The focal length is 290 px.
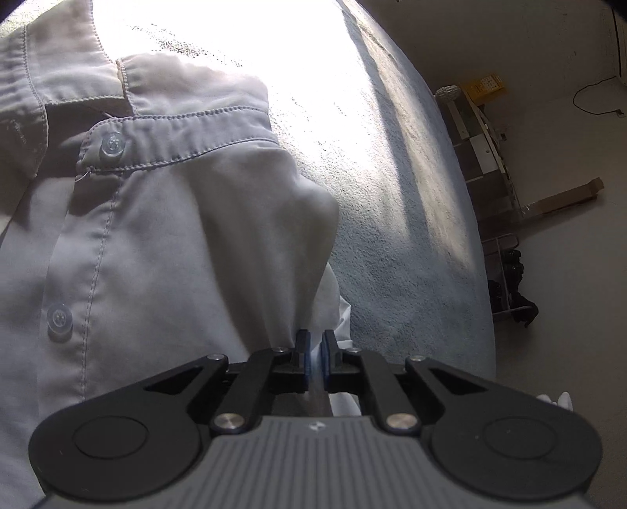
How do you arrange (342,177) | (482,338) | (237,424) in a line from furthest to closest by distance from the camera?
(482,338) → (342,177) → (237,424)

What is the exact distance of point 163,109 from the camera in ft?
0.380

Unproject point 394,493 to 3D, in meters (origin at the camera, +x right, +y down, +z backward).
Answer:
(0.014, 0.039, -0.039)

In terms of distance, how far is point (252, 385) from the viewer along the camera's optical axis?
0.250ft

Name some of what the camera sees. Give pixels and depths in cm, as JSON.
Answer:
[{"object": "rack", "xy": [490, 157], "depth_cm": 127.4}, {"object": "grey-blue blanket", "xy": [392, 219], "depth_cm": 27.1}, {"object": "pale grey button-up shirt", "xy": [149, 251], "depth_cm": 10.7}]

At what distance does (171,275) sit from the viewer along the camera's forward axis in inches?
4.41

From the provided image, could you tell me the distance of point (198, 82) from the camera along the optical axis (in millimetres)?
130

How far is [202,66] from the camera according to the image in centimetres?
13.2

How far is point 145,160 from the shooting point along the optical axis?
0.352 ft

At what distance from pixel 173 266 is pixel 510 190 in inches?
68.72

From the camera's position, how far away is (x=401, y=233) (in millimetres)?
280

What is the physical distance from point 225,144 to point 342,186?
10.7 centimetres

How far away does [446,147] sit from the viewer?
69.7 centimetres

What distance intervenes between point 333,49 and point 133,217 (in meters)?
0.344

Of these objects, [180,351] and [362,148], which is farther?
[362,148]

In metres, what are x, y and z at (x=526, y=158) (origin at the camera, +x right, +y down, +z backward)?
(1.359, -0.727, -1.413)

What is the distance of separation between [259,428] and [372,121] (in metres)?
0.336

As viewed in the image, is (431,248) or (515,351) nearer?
(431,248)
